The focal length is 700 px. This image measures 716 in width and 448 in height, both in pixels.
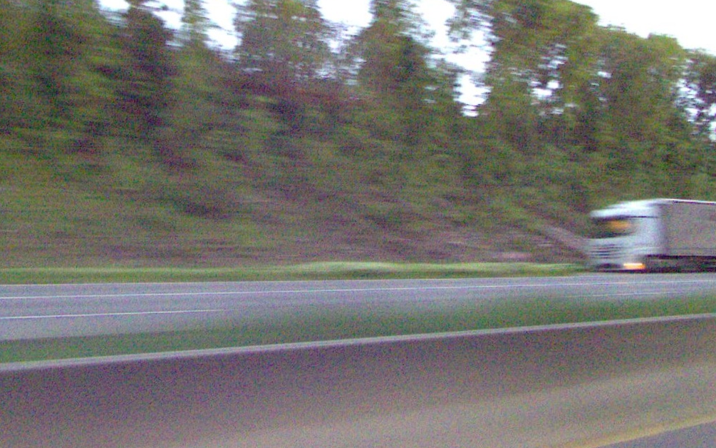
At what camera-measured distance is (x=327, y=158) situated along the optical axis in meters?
55.4

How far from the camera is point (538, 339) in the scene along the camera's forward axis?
17.2 ft

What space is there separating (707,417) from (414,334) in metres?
3.06

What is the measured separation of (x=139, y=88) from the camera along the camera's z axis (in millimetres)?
48314

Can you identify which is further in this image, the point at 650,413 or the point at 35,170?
the point at 35,170

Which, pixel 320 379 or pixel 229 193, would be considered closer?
pixel 320 379

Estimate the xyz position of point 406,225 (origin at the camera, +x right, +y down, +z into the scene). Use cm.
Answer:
(353, 13, 5401)

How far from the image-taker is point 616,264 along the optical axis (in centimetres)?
4091

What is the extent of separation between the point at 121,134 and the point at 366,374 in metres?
50.9

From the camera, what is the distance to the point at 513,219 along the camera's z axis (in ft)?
204

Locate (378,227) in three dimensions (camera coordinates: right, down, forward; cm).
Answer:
(140, 23, 5239)

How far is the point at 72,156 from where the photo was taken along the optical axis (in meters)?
46.7

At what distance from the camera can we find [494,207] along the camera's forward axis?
209 ft

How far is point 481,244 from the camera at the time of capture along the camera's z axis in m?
55.0

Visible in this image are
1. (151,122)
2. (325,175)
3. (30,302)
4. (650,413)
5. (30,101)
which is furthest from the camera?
(151,122)

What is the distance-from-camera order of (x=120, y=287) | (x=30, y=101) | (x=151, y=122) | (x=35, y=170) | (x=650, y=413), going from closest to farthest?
(x=650, y=413)
(x=120, y=287)
(x=35, y=170)
(x=30, y=101)
(x=151, y=122)

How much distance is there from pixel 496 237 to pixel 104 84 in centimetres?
3244

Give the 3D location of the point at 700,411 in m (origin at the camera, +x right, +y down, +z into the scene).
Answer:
(2.82, 1.50, 6.19)

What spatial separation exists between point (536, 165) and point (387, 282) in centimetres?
5540

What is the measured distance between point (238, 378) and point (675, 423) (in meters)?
3.95

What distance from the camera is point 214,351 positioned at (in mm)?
3669

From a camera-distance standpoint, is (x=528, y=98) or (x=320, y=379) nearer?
(x=320, y=379)

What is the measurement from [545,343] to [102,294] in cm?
1427
